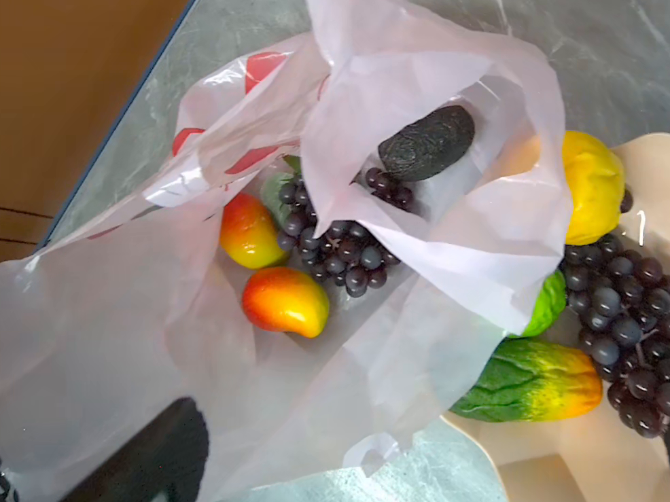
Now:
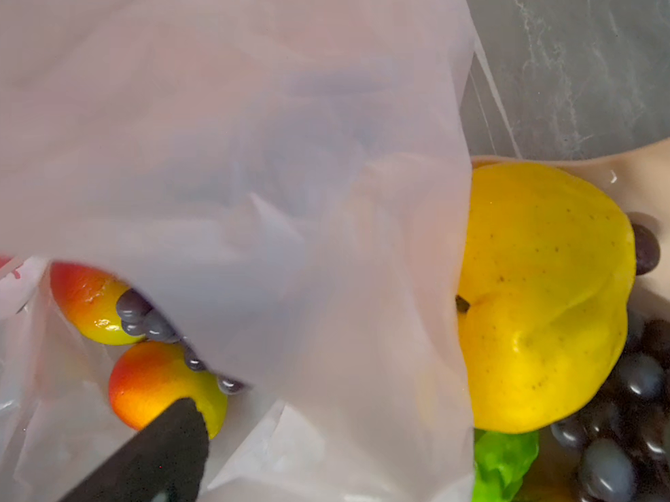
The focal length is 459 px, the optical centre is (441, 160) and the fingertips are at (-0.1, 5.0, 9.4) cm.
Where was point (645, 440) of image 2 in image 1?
[625, 290]
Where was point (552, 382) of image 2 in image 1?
[597, 201]
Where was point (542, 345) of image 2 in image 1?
[594, 182]
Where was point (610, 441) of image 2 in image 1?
[607, 287]
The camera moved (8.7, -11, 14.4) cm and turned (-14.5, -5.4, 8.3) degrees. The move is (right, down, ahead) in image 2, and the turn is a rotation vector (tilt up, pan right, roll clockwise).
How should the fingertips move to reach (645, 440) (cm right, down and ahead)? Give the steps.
Match in image 1: (625, 290)
Lens distortion: small
Without the rotation = (625, 290) rotated by (14.5, 5.4, -8.3) degrees = (679, 143)
Parallax in y = 143 - 440 = -297 px
Pixels from centre = 143 - 160 = -17 px
Depth = (focal length * move down - pixels from centre * move ahead) / parallax = (459 * (-11) - (-17) * 14.4) / (-297) = (-5049 - (-244.8)) / (-297) = -4804.2 / (-297) = 16.2 cm
Right of the camera ~ 7.2 cm
Down from the camera ~ 9.3 cm
Offset = (right, down, depth) - fingertips = (7.2, 9.3, 16.2) - (-0.1, 5.0, 9.4) = (7.3, 4.3, 6.8) cm
Between the fingers? no
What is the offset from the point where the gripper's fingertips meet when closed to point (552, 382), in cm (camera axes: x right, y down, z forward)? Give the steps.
Match in image 1: (597, 201)
Lens distortion: small
Without the rotation = (597, 201) rotated by (14.5, 5.4, -8.3) degrees = (646, 56)
Parallax in y = 56 - 382 = -326 px
Pixels from centre = 56 - 160 = -104 px
Depth = (focal length * move down - pixels from centre * move ahead) / parallax = (459 * (-11) - (-104) * 14.4) / (-326) = (-5049 - (-1497.6)) / (-326) = -3551.4 / (-326) = 10.9 cm
Right of the camera ~ 2.6 cm
Down from the camera ~ 4.9 cm
Offset = (right, down, depth) - fingertips = (2.6, 4.9, 10.9) - (-0.1, 5.0, 9.4) = (2.7, -0.1, 1.5) cm
Between the fingers? maybe
